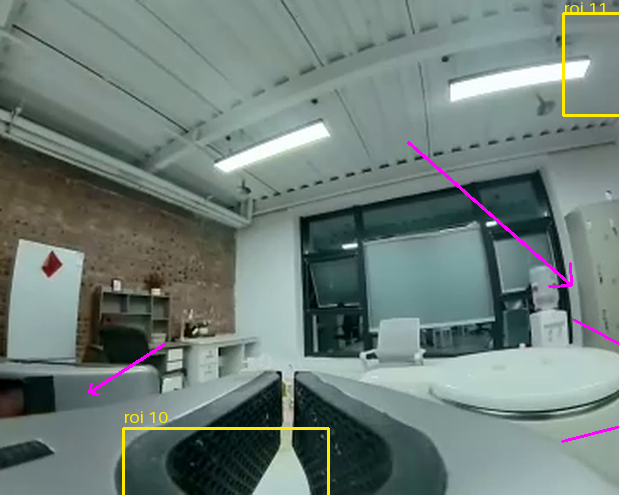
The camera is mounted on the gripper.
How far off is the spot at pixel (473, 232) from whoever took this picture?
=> 314 cm.
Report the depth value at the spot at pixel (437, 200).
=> 343 cm.
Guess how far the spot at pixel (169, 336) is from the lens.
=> 274 cm.
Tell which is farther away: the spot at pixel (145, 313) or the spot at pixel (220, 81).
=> The spot at pixel (145, 313).
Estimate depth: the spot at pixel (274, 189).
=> 390 cm.
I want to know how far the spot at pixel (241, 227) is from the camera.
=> 434 cm.
